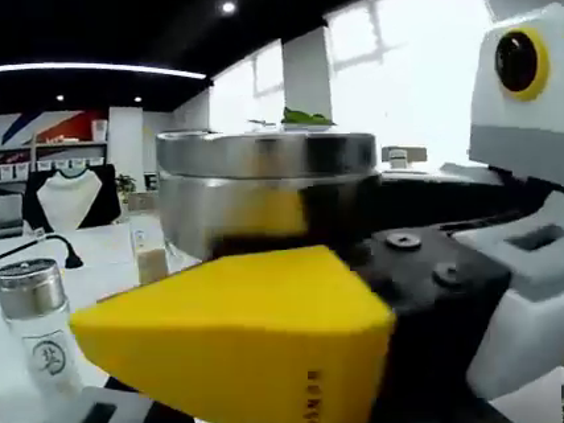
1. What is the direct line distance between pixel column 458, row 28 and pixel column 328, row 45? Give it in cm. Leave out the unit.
137.7
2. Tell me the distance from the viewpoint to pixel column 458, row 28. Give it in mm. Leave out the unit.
1567
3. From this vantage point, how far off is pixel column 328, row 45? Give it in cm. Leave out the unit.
250.2
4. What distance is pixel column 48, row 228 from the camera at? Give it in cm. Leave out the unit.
81.2
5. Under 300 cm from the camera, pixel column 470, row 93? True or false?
true
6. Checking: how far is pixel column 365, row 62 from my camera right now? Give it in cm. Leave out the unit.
227.4
